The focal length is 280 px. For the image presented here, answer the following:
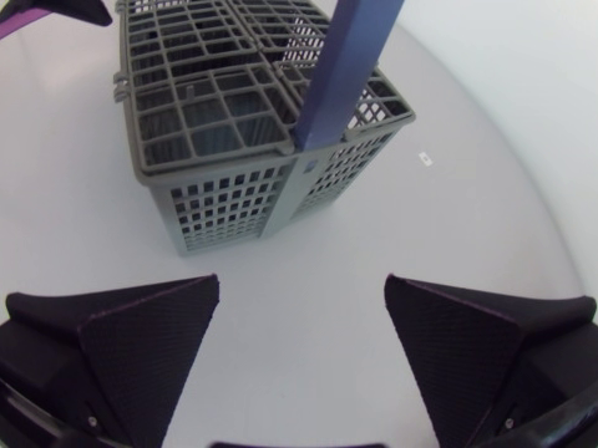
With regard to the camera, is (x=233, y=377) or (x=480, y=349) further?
(x=233, y=377)

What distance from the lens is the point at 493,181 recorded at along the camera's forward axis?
1.143 feet

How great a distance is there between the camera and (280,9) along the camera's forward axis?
168mm

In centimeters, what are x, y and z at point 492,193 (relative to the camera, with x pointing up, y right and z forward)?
(4.0, 27.6, 33.5)

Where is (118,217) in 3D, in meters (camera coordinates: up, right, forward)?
(0.004, -0.143, 0.193)

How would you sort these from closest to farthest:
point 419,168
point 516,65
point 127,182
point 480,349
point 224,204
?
point 480,349 < point 224,204 < point 127,182 < point 419,168 < point 516,65

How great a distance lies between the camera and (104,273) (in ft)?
0.572

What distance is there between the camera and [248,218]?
6.89 inches

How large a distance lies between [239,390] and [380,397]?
0.113m

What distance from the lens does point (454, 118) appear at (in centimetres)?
37.8

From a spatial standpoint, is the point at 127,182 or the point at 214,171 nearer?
the point at 214,171

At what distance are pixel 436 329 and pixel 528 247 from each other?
0.398m

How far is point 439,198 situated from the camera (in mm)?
295

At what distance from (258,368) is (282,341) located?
27mm

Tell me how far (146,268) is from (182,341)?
133 mm

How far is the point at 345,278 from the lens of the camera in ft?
0.746

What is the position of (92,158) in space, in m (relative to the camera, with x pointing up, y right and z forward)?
(0.056, -0.187, 0.201)

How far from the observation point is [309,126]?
0.353 ft

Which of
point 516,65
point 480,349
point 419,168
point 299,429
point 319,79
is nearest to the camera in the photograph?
point 480,349

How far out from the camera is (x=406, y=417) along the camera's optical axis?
191 millimetres

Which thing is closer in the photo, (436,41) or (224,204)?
(224,204)

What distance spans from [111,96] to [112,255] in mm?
174

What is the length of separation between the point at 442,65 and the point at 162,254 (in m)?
0.587
